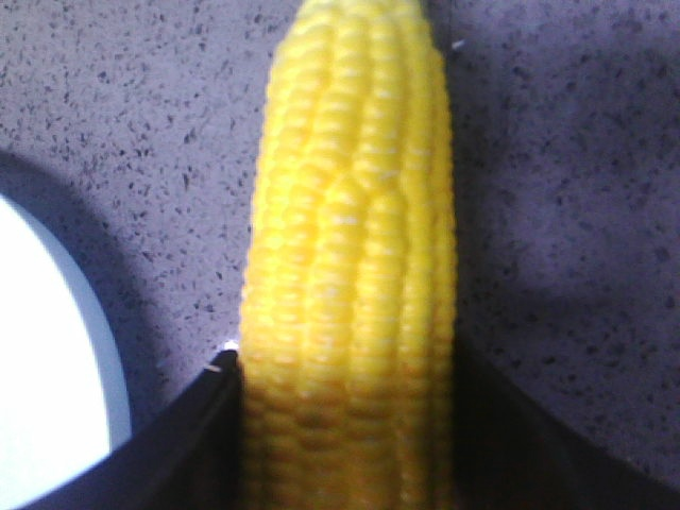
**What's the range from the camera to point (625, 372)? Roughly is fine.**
About 12 centimetres

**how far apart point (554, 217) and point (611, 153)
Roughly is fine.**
About 2 centimetres

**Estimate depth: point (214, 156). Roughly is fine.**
About 16 centimetres

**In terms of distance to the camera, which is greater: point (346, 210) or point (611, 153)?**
Point (611, 153)

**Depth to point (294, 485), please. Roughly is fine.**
About 9 centimetres

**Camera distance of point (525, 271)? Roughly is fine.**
About 13 centimetres

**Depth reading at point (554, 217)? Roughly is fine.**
About 13 centimetres

